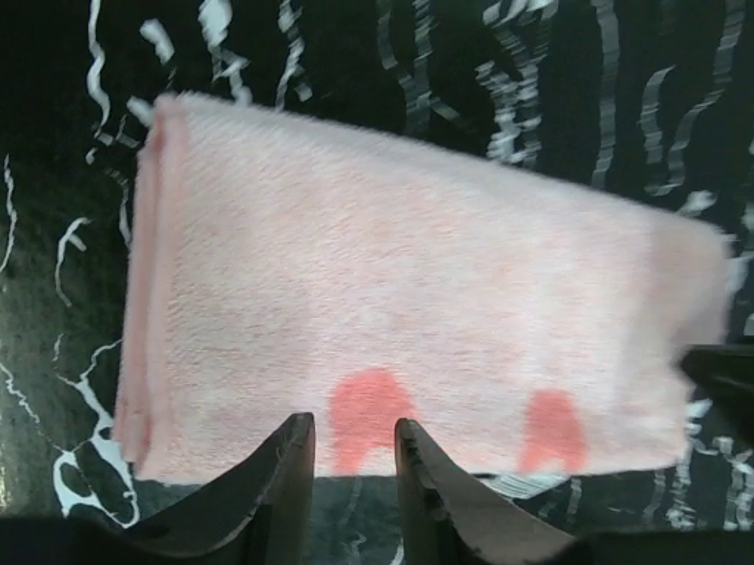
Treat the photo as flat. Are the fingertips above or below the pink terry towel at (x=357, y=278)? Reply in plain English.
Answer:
The fingertips appear below the pink terry towel at (x=357, y=278) in the photo.
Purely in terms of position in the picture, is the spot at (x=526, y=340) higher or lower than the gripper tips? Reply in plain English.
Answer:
The spot at (x=526, y=340) is higher in the picture.
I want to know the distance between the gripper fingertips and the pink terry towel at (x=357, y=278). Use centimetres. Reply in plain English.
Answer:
Measured at the fingertips, my distance to the pink terry towel is 6 cm.
